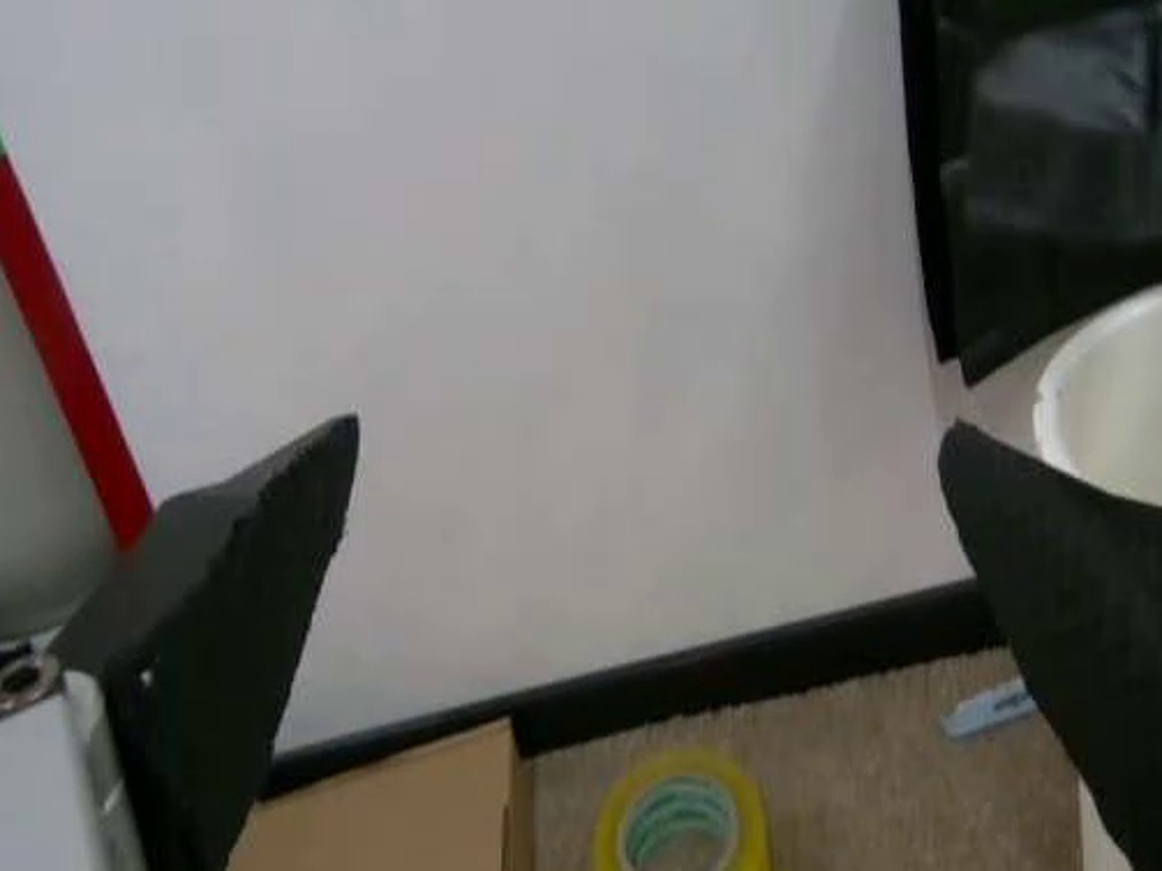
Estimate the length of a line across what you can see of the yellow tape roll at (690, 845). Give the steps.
Real size ≈ 12.0 cm
Edges: (594, 845), (765, 845)
Size in pixels = 765 − 594 = 171 px
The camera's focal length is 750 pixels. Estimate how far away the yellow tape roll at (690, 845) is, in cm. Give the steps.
Depth = focal length × real size ÷ size in pixels = 750 × 12.0 ÷ 171 = 52.6 cm
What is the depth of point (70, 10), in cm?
48.9
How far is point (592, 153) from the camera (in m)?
0.51
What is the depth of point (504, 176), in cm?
52.0
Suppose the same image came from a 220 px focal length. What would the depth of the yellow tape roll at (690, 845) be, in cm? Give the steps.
Depth = focal length × real size ÷ size in pixels = 220 × 12.0 ÷ 171 = 15.4 cm
